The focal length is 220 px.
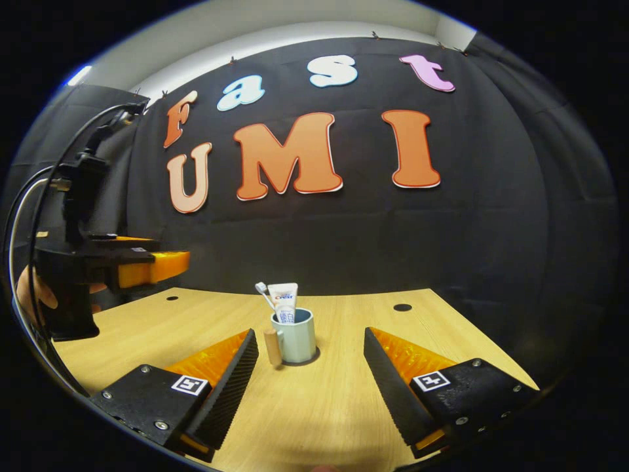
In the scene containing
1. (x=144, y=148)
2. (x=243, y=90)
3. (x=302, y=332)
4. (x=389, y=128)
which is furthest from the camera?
(x=144, y=148)

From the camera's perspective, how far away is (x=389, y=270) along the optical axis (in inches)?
24.29

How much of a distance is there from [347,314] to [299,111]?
2.393ft

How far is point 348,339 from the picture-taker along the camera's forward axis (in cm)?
40.0

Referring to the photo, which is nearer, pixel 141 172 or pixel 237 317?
pixel 237 317

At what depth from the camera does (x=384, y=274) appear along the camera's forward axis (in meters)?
0.62

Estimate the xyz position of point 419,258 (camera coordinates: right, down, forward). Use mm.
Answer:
(321, 76, 588)

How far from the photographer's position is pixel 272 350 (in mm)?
296

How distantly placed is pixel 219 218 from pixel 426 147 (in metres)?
0.75

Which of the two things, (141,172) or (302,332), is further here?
(141,172)

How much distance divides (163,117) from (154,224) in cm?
69.4

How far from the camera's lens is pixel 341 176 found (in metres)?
0.60

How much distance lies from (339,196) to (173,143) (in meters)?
0.83

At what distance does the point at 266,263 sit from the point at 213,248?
22.8cm

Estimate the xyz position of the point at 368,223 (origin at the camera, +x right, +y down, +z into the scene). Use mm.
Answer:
(159, -41, 606)

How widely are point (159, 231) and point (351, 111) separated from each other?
98.0cm

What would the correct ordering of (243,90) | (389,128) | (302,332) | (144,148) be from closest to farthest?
(302,332)
(389,128)
(243,90)
(144,148)

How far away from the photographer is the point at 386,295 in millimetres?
608

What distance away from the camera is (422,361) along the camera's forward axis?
0.09 m

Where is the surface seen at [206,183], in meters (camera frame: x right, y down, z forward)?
(-0.409, -0.228, 0.704)

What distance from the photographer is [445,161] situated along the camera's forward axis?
51.3 cm

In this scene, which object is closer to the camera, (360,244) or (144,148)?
(360,244)

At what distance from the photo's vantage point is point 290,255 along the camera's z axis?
678 mm
